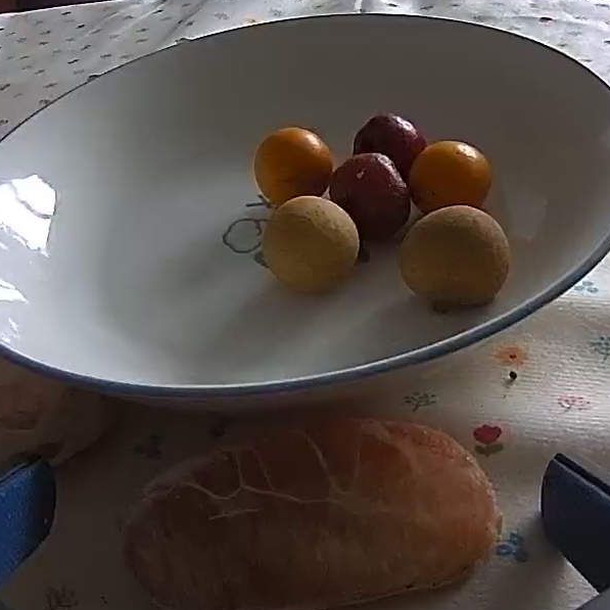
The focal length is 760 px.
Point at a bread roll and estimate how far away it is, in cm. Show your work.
Position in the image: (311, 518)
Opposite edges: (123, 546), (491, 482)
Size in pixels = sqrt((491 - 123)**2 + (546 - 482)**2) = 374 px
True size ~ 7.4 cm
Distance from the camera = focal length * true size / size in pixels = 760 * 7.4 / 374 = 15.0 cm
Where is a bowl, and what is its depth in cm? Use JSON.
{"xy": [68, 257], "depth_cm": 23.2}
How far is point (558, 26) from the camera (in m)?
0.37
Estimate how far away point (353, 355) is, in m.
0.19
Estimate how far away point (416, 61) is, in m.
0.27
